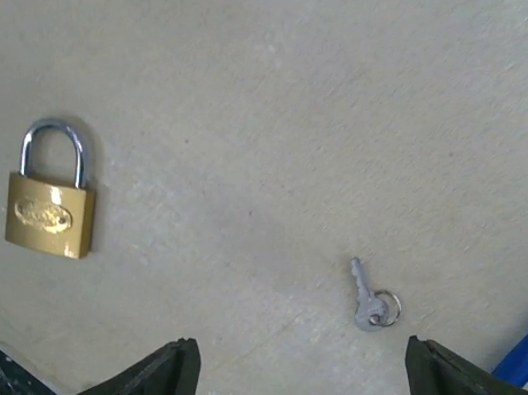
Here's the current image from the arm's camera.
Which piece, left or right, would the brass padlock land in if the picture were sliced top to bottom at a point between the small silver key at <372, 307> and the brass padlock?
Answer: Left.
Is the small silver key at <372, 307> lost if only the left half of the frame is kept?
Answer: Yes.
Which vertical line of a 3x3 composition grid lies closer to the brass padlock: right or left?
Answer: Left.
Treating the picture as a map oriented with south at the top, which is further south: the brass padlock or the small silver key at <372, 307>?
Answer: The brass padlock.
